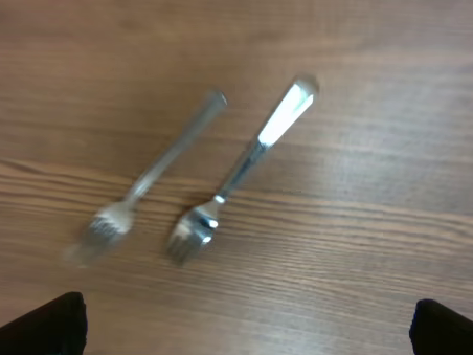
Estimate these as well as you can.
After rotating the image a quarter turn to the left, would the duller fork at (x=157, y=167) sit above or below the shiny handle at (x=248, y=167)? Below
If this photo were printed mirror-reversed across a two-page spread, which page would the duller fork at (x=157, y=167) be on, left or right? Right
